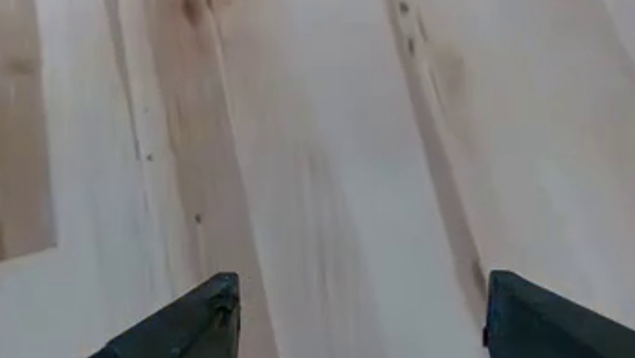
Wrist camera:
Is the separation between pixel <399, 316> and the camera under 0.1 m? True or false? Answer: False.
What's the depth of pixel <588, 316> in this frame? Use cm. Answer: The camera is 8.6 cm from pixel <588, 316>.
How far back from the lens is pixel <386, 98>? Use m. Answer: The depth is 0.266 m.
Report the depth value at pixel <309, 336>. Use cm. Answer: About 23.5 cm from the camera.
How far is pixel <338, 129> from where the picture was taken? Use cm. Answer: It's about 26.4 cm away.
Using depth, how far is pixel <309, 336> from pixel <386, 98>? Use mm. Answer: Around 109 mm.
